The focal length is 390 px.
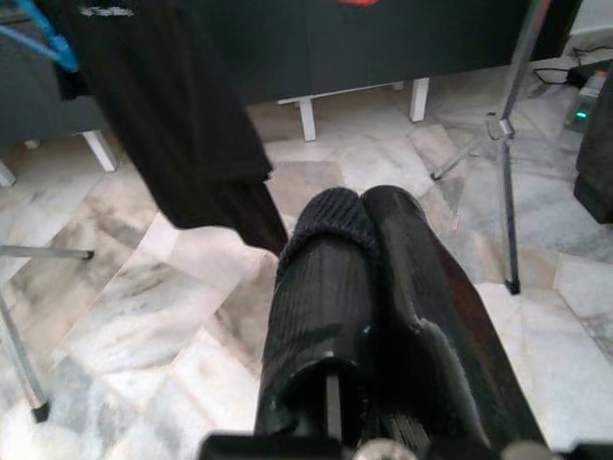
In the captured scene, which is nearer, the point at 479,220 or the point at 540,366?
the point at 540,366

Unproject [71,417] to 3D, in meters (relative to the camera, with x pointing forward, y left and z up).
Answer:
(0.828, 0.502, -0.408)

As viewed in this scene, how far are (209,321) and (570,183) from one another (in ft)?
3.494

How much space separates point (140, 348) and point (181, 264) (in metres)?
0.247

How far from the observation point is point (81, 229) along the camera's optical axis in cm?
121.6

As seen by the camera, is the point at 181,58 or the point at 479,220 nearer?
the point at 181,58

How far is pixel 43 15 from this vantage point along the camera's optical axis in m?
0.456

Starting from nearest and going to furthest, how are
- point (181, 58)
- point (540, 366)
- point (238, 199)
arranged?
point (181, 58), point (238, 199), point (540, 366)

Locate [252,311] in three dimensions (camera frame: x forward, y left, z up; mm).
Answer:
(949, 132, -209)

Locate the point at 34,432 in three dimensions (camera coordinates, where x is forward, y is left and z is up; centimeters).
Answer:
(81.7, 57.2, -43.4)

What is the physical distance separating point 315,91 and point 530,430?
118.8 cm

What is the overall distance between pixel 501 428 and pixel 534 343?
0.903m

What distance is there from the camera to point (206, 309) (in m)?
0.969

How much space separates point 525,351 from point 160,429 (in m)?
0.773

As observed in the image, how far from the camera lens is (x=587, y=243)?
969mm

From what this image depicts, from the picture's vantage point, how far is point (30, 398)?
0.815 m

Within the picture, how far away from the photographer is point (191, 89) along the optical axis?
18.62 inches

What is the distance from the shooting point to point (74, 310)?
3.316 feet

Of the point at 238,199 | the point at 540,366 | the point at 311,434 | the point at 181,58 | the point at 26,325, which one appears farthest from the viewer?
the point at 26,325

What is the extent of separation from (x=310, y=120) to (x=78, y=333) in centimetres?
93.1

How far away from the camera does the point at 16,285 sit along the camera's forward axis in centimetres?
109.3

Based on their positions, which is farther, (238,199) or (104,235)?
(104,235)

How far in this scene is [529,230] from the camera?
101.7cm
